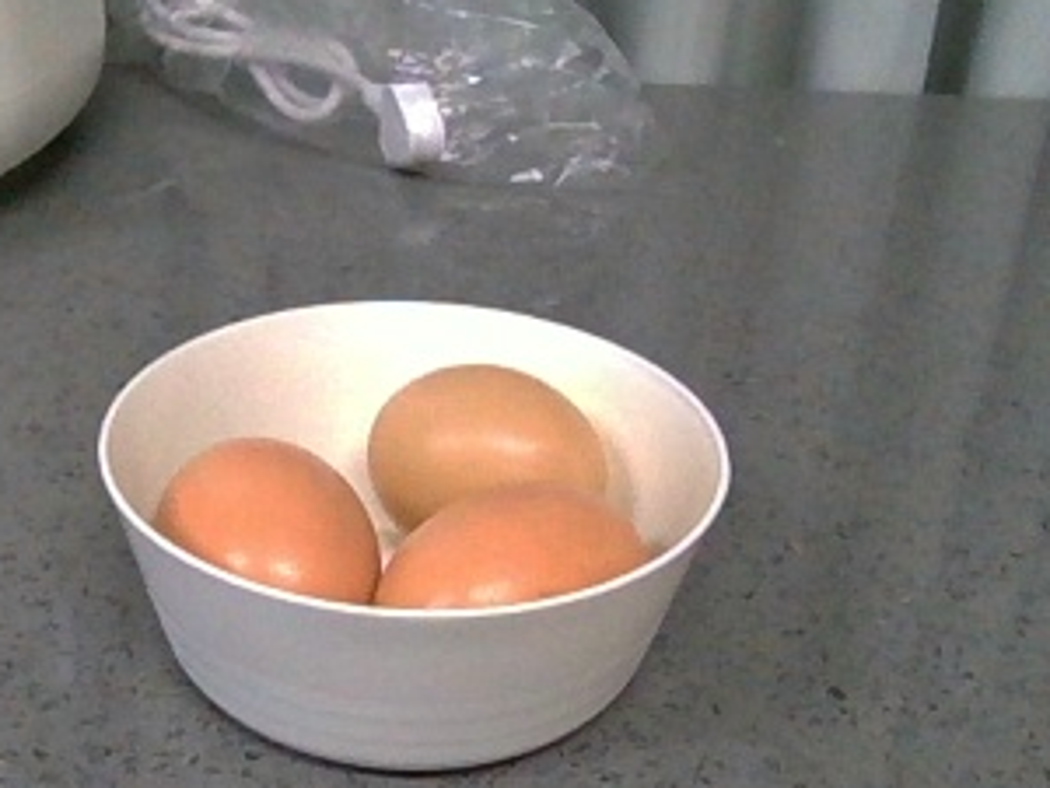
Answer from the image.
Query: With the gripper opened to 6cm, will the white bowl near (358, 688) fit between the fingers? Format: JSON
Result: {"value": false}
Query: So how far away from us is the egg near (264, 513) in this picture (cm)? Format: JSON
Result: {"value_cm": 25.6}
